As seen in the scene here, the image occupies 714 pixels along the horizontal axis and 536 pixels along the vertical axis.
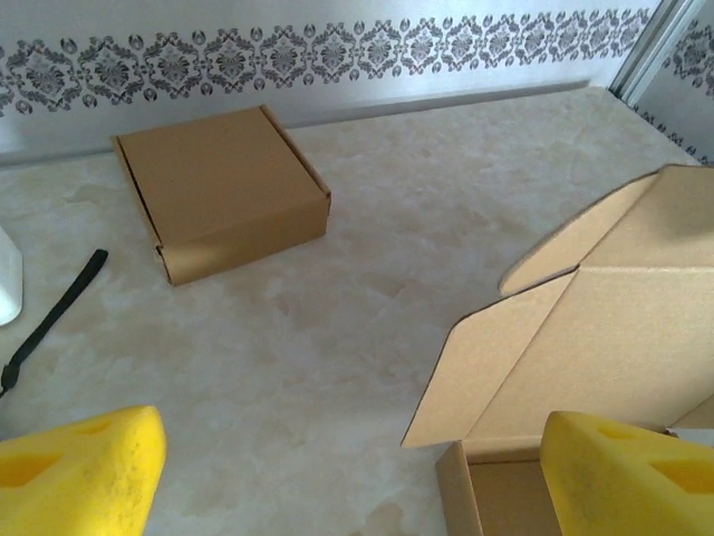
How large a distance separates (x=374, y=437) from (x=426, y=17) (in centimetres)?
47.6

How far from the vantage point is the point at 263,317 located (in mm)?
366

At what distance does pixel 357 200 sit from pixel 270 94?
0.179m

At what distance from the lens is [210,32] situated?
445 millimetres

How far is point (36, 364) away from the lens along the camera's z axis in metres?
0.320

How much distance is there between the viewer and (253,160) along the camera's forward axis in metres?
0.409

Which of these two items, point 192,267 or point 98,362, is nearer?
point 98,362

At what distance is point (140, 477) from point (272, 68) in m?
0.496

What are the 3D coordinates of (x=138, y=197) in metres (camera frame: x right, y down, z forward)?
(-0.177, -0.062, 0.366)

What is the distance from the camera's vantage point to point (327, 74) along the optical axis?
528mm

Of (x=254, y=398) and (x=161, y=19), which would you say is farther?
(x=161, y=19)

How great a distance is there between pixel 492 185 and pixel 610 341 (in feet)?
1.091

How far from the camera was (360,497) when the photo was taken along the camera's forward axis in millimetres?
289

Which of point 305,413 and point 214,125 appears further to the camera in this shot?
point 214,125

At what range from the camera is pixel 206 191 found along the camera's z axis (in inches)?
14.88

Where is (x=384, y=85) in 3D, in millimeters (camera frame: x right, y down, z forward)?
(45, -242, 569)

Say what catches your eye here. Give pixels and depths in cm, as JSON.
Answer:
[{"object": "black strap", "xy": [50, 318], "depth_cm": 34.0}]

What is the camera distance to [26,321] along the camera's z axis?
0.340m
